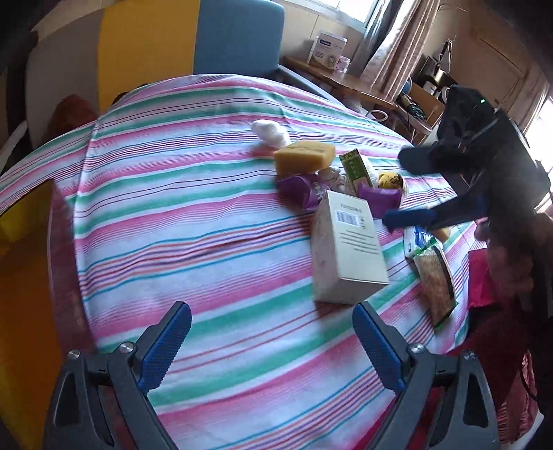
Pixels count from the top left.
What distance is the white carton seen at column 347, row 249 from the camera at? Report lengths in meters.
roughly 0.166 m
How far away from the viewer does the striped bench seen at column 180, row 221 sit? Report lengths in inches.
roughly 7.4 in
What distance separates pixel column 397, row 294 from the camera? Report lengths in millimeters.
roughly 206 mm
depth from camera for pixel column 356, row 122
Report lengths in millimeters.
roughly 462 mm
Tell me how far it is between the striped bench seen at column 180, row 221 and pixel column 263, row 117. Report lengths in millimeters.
roughly 253 mm
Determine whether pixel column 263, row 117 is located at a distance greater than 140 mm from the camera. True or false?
true
